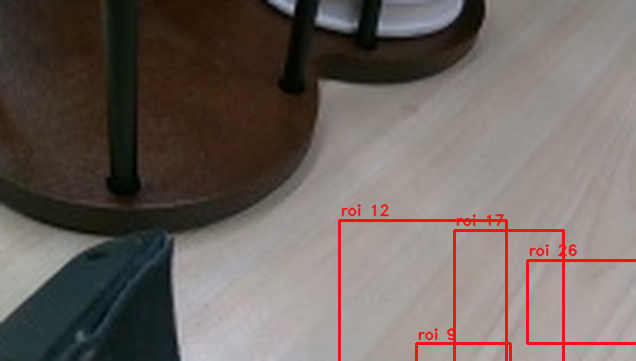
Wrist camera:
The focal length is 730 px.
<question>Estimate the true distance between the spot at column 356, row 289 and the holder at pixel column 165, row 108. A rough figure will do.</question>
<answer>75 millimeters.</answer>
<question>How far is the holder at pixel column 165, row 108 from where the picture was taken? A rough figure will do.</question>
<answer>211 millimeters.</answer>
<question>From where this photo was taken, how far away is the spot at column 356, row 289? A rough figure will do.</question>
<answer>192 millimeters.</answer>
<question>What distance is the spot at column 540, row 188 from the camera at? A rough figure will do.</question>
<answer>233 millimeters.</answer>
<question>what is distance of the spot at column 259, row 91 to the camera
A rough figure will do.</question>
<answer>224 millimeters.</answer>
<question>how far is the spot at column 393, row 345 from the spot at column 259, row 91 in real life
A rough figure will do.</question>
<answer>88 millimeters.</answer>
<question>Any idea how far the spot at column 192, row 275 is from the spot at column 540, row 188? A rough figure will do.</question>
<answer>116 millimeters.</answer>
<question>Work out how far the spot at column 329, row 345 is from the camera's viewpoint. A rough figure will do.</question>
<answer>179 millimeters.</answer>
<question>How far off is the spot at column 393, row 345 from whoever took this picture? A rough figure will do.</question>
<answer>182 millimeters.</answer>
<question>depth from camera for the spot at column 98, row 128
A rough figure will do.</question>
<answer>201 millimeters.</answer>
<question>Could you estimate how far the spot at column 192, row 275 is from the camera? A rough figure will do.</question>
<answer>187 millimeters.</answer>
